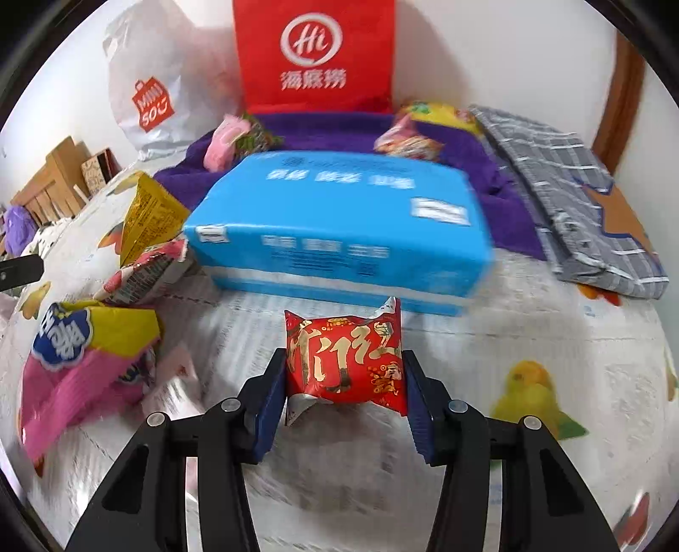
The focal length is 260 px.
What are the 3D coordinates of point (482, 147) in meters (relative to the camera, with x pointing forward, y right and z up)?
(0.241, 0.160, 0.165)

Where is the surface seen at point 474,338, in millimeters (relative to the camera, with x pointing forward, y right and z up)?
(138, 75, -29)

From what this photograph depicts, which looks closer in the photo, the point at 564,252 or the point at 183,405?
the point at 183,405

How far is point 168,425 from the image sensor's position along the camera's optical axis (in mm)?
60

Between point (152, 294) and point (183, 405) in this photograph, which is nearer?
point (183, 405)

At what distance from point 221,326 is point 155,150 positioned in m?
0.43

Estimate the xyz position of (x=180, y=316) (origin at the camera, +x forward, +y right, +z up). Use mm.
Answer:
(145, -107, -18)

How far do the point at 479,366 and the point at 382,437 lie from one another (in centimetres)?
6.6

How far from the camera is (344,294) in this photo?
141 millimetres

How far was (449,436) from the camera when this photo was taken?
65 mm

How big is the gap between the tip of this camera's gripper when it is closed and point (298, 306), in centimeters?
4.4

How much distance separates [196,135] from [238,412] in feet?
1.47

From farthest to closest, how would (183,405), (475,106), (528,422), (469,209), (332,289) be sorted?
(475,106) > (332,289) > (469,209) > (183,405) > (528,422)

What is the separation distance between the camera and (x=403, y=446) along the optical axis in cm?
10.1

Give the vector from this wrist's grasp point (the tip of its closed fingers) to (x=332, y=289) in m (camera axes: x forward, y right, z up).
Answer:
(0.010, -0.008, 0.036)

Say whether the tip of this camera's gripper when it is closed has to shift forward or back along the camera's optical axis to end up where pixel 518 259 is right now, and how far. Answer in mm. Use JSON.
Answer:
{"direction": "forward", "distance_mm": 50}

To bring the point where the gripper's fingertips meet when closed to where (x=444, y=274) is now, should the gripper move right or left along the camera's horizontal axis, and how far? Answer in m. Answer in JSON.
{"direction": "right", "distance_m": 0.044}

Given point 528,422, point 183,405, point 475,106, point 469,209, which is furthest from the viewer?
point 475,106

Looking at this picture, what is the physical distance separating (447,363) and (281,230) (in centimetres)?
10.7

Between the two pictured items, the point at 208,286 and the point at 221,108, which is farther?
the point at 221,108

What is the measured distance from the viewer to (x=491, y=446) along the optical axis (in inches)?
2.38

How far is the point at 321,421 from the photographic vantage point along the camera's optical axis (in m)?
0.11

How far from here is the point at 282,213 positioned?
115 millimetres

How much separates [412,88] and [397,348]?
459mm

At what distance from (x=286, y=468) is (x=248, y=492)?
0.88 inches

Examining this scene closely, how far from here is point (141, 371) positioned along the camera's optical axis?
0.325ft

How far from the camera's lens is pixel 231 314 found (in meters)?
0.15
